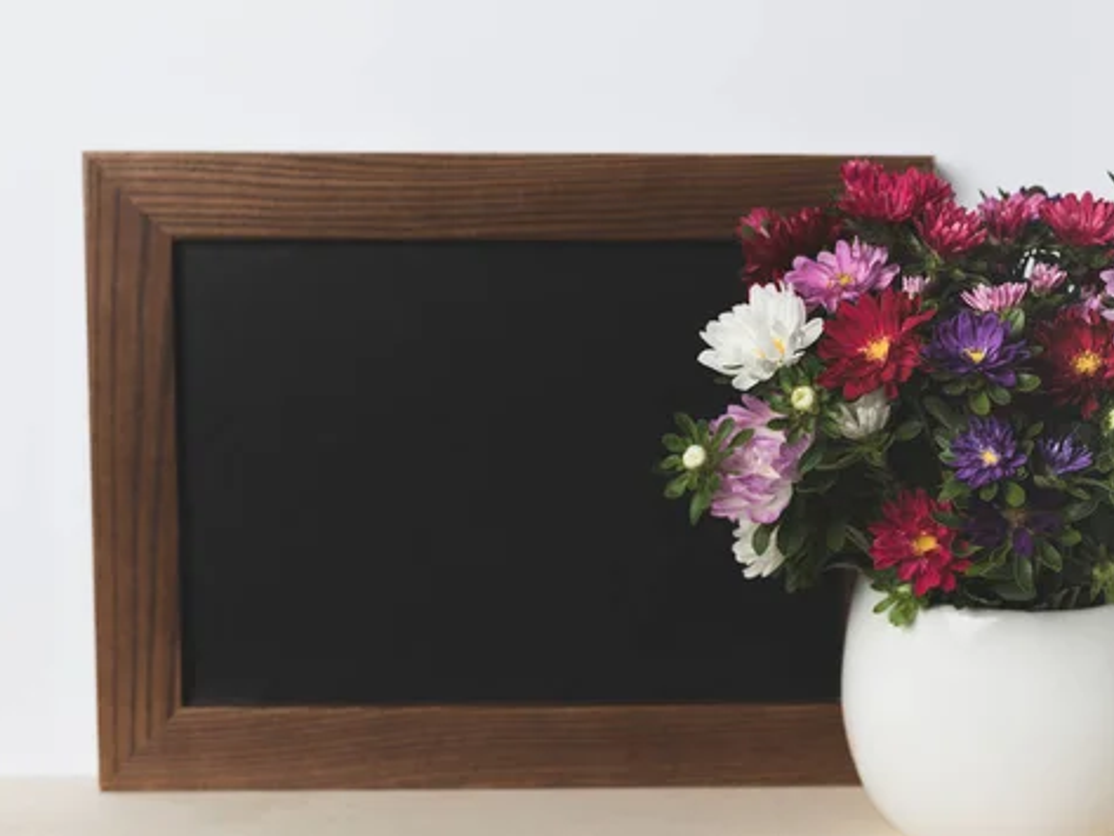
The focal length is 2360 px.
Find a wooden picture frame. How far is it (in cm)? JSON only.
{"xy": [149, 472], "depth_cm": 107.0}
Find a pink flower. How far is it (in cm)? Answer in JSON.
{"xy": [759, 467], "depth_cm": 95.4}
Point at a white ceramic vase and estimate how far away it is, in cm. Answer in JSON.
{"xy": [1013, 721], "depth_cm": 95.1}
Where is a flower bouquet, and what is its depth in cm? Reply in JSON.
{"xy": [985, 392], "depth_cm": 92.3}
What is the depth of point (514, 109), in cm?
107.5
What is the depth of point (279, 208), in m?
1.065
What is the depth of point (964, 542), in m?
0.946
